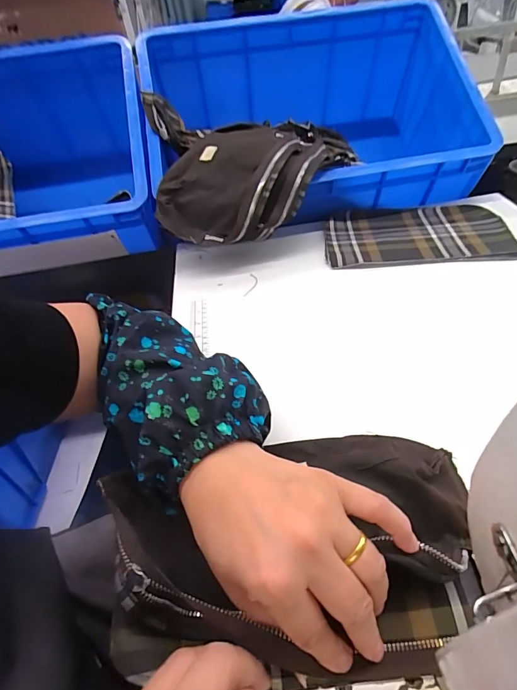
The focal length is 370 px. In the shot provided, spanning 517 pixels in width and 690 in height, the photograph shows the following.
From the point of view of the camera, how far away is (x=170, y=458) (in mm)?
224

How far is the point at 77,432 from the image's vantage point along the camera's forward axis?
2.595 ft

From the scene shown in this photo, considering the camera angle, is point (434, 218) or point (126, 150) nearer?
point (434, 218)

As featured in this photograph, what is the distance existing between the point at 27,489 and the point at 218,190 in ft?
1.960

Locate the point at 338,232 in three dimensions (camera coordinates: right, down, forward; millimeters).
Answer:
(123, -157, 570)

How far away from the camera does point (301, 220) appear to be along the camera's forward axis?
0.636 meters

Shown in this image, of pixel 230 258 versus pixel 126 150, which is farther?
pixel 126 150

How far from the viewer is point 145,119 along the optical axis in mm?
608

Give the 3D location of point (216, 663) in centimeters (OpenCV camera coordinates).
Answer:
(-1.9, 15.2, 15.7)

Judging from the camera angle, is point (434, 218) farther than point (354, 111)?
No

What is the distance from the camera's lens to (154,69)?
731 millimetres

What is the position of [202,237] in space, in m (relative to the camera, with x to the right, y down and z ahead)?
(-0.070, -0.136, 0.529)

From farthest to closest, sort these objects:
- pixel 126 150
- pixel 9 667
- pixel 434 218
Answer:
pixel 126 150 → pixel 434 218 → pixel 9 667

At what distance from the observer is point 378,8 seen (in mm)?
717

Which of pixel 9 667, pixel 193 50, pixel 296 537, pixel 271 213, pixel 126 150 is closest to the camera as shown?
pixel 296 537

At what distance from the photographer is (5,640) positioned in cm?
24.7

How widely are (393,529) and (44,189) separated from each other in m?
0.892

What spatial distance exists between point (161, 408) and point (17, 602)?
200mm

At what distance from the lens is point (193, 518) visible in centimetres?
21.0

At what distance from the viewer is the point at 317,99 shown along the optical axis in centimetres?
83.4

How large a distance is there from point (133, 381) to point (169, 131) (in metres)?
0.462

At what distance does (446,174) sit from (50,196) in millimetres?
746

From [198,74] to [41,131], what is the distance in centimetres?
30.3
